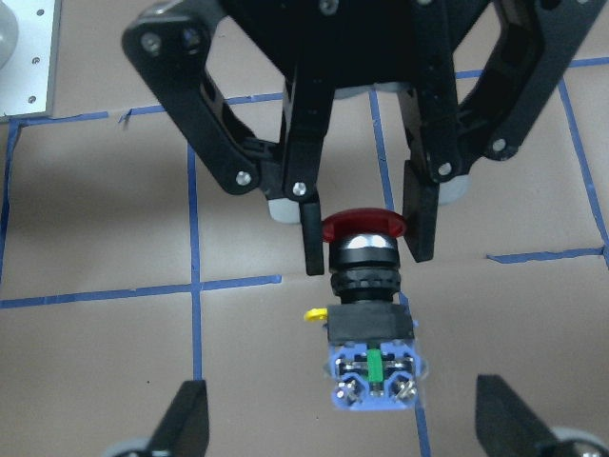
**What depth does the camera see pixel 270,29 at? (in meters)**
Pixel 270,29 sits about 0.119 m away.

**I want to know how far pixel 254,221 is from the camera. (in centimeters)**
I'd say 53.8 cm.

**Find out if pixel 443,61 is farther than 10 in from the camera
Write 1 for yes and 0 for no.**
0

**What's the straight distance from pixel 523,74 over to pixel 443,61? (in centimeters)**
The distance is about 3.1 cm.

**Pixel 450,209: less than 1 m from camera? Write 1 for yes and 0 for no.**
1

